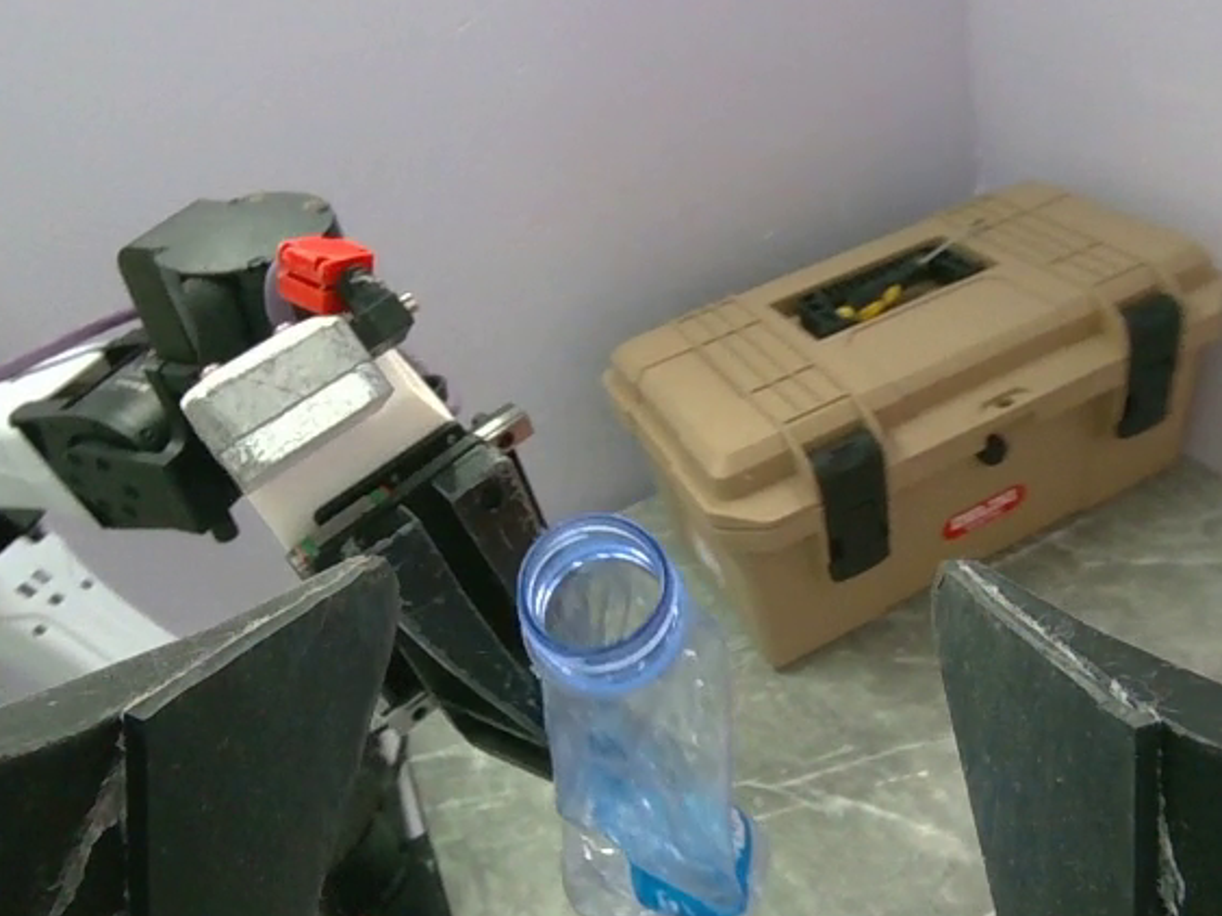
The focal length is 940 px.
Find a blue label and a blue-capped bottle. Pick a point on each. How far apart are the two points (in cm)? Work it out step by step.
Blue label: at (654, 891), depth ≈ 24.6 cm
Blue-capped bottle: at (628, 650), depth ≈ 18.0 cm
Offset across the image ≈ 7.6 cm
Depth offset = 24.6 − 18.0 = 6.6 cm
Distance = √(offset across the image² + depth offset²) = √(7.6² + 6.6²) = 10.1 cm
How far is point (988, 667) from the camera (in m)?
0.122
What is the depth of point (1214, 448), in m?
0.811
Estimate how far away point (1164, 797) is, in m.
0.077
